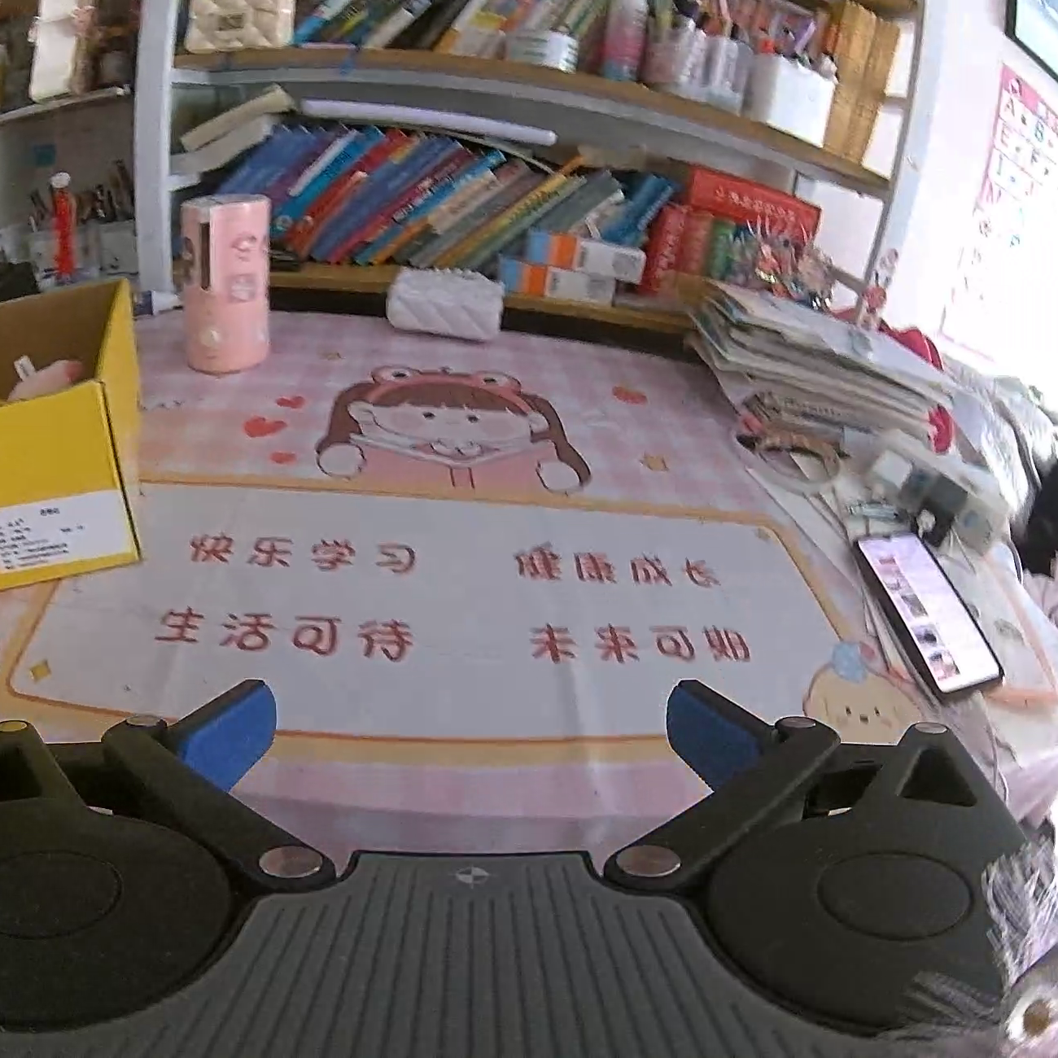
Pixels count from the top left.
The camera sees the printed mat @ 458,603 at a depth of 33 centimetres.
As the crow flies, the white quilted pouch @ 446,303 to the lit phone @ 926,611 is 53 centimetres.
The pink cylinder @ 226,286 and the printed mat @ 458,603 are 35 centimetres apart.
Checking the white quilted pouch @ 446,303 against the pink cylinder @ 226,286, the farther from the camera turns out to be the white quilted pouch.
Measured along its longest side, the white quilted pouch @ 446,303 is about 12 centimetres.
